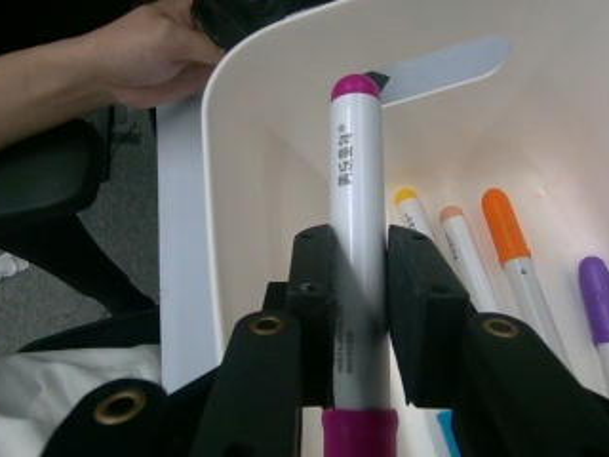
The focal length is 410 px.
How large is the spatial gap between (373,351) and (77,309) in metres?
1.155

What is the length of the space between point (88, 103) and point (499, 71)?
27.3 cm

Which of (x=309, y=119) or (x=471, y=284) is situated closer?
(x=309, y=119)

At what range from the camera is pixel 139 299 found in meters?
0.550

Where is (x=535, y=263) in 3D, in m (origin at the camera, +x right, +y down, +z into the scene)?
(0.131, 0.020, 0.229)

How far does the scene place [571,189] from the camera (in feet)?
0.762

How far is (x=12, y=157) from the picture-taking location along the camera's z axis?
1.032ft

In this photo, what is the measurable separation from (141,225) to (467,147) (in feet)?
3.453

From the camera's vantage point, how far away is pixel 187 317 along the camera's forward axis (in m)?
0.271

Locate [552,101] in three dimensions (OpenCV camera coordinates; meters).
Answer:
(0.126, -0.064, 0.204)

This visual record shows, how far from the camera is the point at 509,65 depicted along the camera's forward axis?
190mm

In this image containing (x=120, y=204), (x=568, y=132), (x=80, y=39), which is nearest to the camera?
(x=568, y=132)

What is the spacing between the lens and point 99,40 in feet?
0.884

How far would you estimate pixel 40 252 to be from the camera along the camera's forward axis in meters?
0.401

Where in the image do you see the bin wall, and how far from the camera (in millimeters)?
(229, 191), 142 millimeters

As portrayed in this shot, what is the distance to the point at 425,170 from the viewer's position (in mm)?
249

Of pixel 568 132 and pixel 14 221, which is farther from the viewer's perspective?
pixel 14 221

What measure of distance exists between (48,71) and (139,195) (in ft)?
3.121
